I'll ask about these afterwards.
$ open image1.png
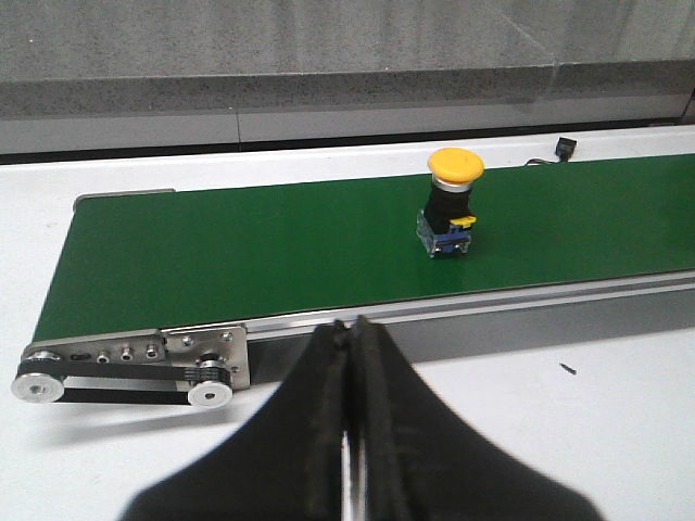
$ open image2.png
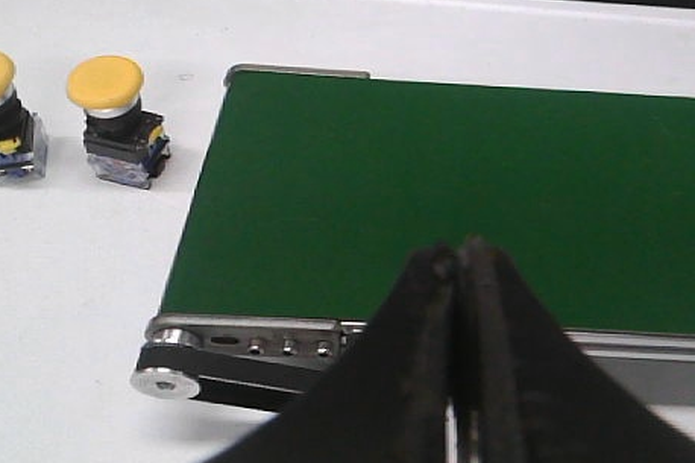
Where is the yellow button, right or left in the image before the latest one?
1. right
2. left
1
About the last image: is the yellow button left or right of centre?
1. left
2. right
1
